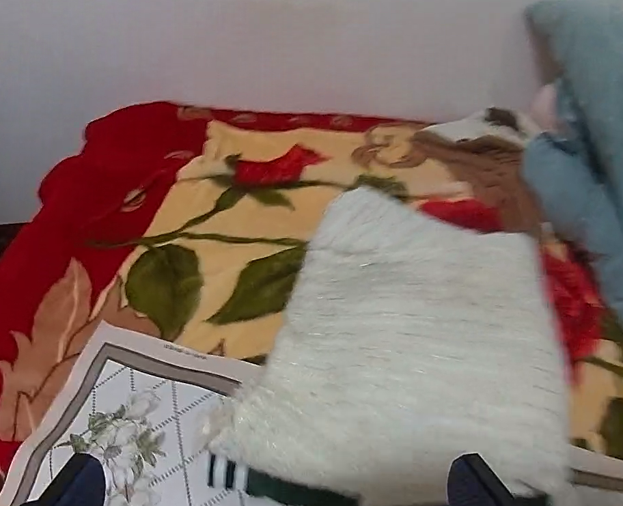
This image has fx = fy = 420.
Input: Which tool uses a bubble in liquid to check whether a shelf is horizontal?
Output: a spirit level
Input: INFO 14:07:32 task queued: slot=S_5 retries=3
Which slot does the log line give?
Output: S_5
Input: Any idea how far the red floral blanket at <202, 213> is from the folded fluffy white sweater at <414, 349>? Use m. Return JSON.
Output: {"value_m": 0.491}
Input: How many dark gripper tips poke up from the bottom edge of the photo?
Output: There are two dark gripper tips.
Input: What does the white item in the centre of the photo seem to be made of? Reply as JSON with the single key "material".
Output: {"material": "fuzzy fabric"}
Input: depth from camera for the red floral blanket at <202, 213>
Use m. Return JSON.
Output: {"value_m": 0.704}
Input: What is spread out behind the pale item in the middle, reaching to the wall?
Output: a red and yellow floral blanket
